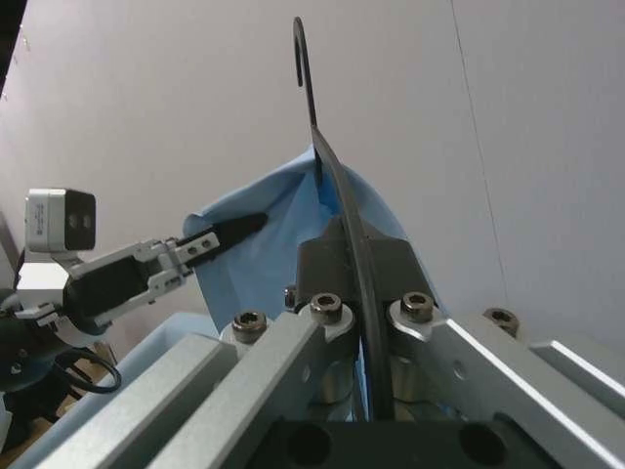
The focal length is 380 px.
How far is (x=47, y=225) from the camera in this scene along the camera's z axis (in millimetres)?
135

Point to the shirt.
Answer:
(278, 265)

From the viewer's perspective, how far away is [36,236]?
0.134 meters

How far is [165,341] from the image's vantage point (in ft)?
2.930

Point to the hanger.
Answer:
(337, 186)

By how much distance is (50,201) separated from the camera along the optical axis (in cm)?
13.2
